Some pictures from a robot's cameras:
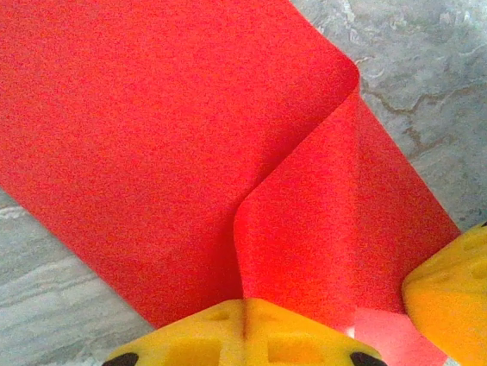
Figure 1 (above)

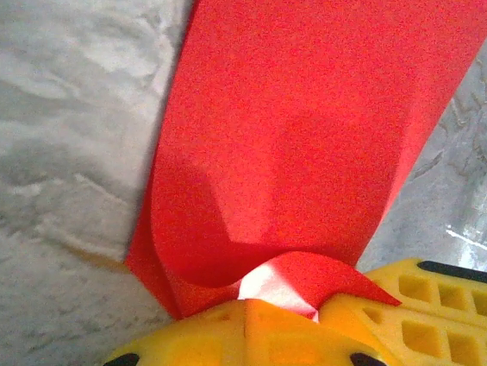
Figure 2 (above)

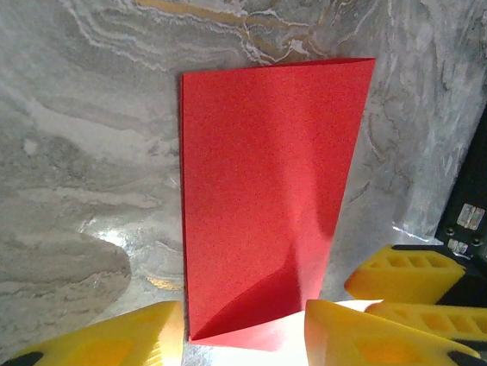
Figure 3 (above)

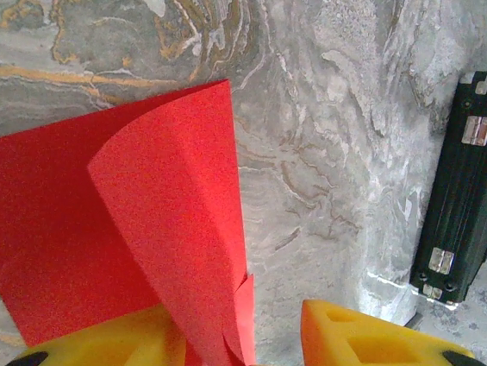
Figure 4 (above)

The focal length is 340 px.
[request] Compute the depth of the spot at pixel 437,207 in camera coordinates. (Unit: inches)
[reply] About 17.2 inches
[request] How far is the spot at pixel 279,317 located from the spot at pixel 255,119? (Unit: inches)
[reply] About 5.2 inches
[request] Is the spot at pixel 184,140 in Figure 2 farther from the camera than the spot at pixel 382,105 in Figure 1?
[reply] No
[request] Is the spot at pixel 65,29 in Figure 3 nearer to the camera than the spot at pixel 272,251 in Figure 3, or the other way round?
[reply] The spot at pixel 65,29 in Figure 3
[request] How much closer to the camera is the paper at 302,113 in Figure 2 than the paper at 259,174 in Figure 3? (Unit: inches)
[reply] 1.6 inches
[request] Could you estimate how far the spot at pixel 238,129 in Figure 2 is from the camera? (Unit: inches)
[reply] About 2.6 inches
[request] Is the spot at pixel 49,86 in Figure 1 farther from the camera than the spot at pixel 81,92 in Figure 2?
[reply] Yes
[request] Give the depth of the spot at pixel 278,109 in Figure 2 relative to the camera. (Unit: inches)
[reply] About 2.8 inches
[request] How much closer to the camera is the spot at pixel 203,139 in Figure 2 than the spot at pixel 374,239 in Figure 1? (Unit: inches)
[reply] 1.9 inches
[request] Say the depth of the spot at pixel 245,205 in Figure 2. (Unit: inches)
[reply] About 3.0 inches
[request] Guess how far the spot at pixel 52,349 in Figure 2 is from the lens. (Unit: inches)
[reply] About 2.3 inches
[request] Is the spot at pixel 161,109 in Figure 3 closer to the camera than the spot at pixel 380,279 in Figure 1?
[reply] Yes
